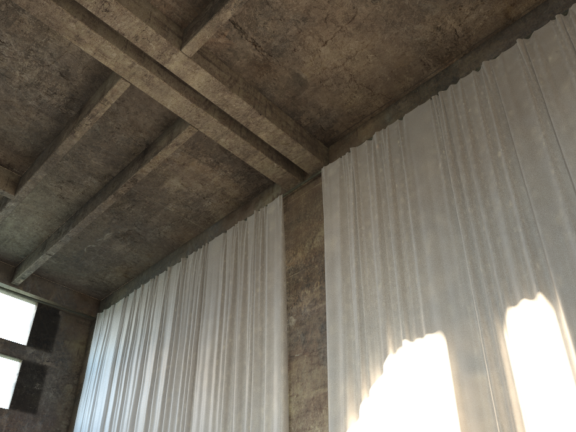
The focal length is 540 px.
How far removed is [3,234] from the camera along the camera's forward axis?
13856mm

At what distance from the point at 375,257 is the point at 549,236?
272 centimetres

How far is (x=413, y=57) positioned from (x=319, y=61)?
5.34 feet

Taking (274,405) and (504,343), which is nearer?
(504,343)

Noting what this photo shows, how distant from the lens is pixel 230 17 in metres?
8.65

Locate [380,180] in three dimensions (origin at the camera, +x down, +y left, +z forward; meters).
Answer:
(-0.60, -1.60, 9.55)

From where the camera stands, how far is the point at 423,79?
1013 cm

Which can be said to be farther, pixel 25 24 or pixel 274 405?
pixel 25 24

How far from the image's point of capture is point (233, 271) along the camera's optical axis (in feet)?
37.8

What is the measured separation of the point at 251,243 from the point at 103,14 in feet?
16.5

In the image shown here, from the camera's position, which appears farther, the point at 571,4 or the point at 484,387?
the point at 571,4

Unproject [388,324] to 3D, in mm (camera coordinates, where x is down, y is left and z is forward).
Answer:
(1600, -1485, 7875)

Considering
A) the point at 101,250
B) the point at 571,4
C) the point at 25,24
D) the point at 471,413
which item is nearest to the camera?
the point at 471,413

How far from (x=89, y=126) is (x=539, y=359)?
8448 mm

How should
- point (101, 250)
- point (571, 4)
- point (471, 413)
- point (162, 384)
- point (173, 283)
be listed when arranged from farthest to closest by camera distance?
point (101, 250), point (173, 283), point (162, 384), point (571, 4), point (471, 413)

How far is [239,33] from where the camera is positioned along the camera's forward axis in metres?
9.46

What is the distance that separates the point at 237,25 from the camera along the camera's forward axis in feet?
30.7

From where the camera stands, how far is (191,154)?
11635 millimetres

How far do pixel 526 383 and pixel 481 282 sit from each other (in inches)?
60.9

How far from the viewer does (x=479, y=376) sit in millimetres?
6486

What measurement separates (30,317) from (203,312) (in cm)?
3406

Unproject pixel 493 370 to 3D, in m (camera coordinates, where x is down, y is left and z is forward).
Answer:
(1.86, -2.50, 6.38)

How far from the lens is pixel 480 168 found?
810cm
